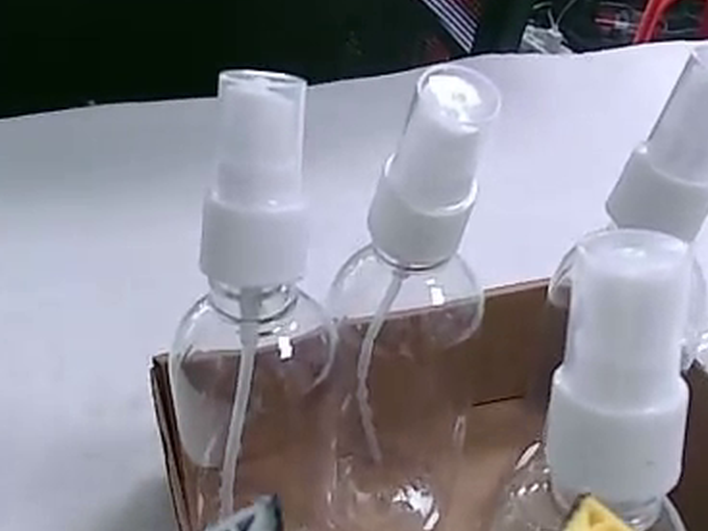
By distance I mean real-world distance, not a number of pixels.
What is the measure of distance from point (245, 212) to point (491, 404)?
17.5 cm

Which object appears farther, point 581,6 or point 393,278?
point 581,6

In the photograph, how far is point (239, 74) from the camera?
18.4 centimetres

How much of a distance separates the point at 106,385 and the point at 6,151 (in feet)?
0.61

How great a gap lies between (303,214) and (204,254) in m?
0.02

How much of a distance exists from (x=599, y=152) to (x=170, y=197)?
227mm

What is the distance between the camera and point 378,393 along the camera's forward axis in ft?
0.78

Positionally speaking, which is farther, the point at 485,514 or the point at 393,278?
the point at 485,514

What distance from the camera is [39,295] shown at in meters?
0.37

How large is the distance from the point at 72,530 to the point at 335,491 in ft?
0.29

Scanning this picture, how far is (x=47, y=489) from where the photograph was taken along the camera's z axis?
29.0 cm

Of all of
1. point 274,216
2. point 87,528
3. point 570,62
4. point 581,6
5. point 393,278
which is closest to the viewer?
point 274,216

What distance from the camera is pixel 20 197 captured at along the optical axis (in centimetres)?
42.6

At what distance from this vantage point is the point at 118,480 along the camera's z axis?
295 millimetres

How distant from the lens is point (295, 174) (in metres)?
0.18

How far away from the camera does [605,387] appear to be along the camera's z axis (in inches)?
5.45

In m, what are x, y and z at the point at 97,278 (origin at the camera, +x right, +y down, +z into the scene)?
(-0.112, 0.006, 0.380)

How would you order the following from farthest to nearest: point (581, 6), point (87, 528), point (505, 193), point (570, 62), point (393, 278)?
1. point (581, 6)
2. point (570, 62)
3. point (505, 193)
4. point (87, 528)
5. point (393, 278)

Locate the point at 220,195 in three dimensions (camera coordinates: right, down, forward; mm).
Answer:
(-28, -15, 182)

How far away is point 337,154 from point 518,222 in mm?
104

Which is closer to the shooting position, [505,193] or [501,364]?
[501,364]

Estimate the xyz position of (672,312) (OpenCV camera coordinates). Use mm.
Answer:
(49, 7, 135)

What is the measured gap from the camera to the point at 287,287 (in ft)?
0.63
